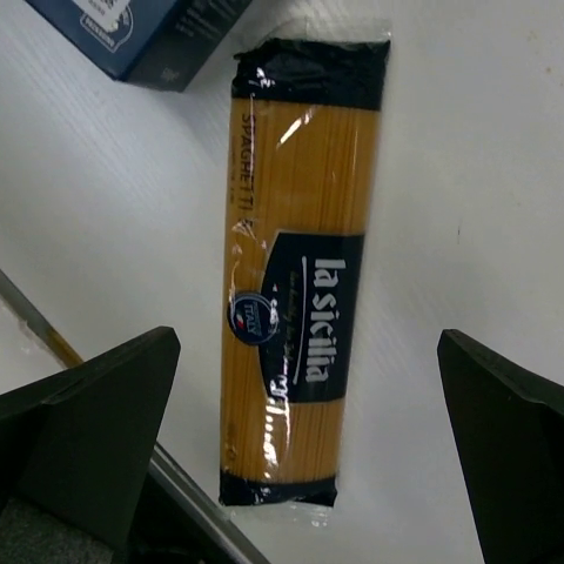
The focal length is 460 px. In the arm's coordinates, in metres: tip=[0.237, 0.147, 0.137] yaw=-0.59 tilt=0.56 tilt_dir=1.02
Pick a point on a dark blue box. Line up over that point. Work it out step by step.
Dark blue box: pixel (153, 44)
Where the gripper would land: (320, 255)
Error right in the picture ≈ -0.062 m
Error up in the picture ≈ 0.096 m
Picture right, in the arm's axes = (cos(yaw), sin(yaw)) = (cos(-0.59), sin(-0.59)) = (0.831, -0.556)
Picture up, in the arm's axes = (-sin(yaw), cos(yaw)) = (0.556, 0.831)
Move = error right * picture right + error up * picture up = -0.062 * (0.831, -0.556) + 0.096 * (0.556, 0.831) = (0.002, 0.114) m
Goal = tip + move = (0.237, 0.147) + (0.002, 0.114) = (0.239, 0.261) m
Distance to move = sqrt(0.002^2 + 0.114^2) = 0.114 m
Lined up before the move (within 0.02 m)? 0.114 >= 0.02, so no
